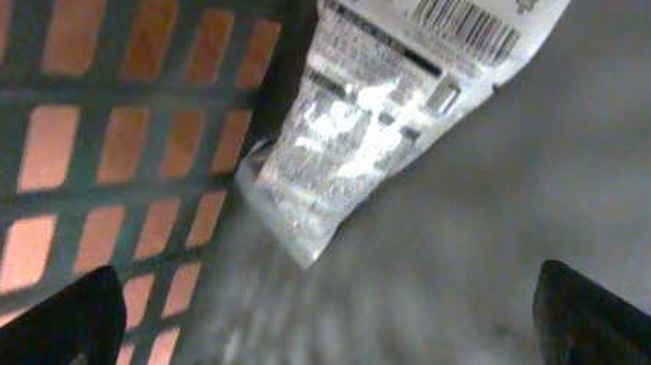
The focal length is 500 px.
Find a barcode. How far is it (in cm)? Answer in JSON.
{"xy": [447, 14], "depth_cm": 14.6}
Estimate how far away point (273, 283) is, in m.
0.216
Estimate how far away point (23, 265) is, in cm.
14.6
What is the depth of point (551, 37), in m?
0.149
